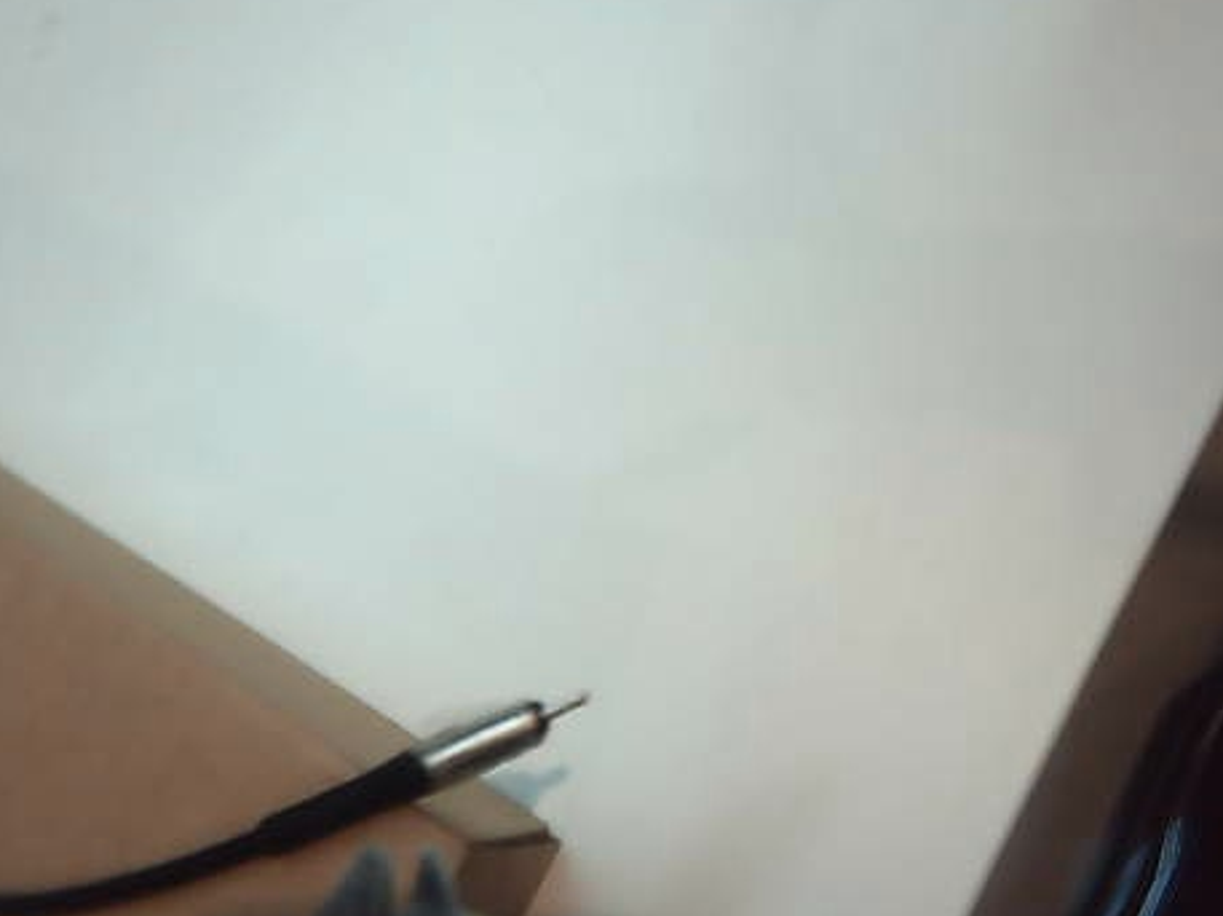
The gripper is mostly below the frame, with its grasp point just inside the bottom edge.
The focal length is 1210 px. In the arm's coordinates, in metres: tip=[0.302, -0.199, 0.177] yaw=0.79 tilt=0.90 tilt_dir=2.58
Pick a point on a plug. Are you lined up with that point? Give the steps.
Plug: pixel (501, 727)
Spot straight below the gripper: (663, 892)
Offset right in the picture ≈ -0.013 m
Offset up in the picture ≈ 0.021 m
Picture right, in the arm's axes = (cos(yaw), sin(yaw)) = (cos(0.79), sin(0.79)) = (0.704, 0.710)
Picture up, in the arm's axes = (-sin(yaw), cos(yaw)) = (-0.710, 0.704)
Move = offset right × picture right + offset up × picture up = -0.013 × (0.704, 0.710) + 0.021 × (-0.710, 0.704) = (-0.024, 0.006) m
Goal = tip + move = (0.302, -0.199) + (-0.024, 0.006) = (0.278, -0.193) m
Distance to move = √((-0.024)² + 0.006²) = 0.025 m
Lined up (within 0.02 m)? 0.025 ≥ 0.02, so no
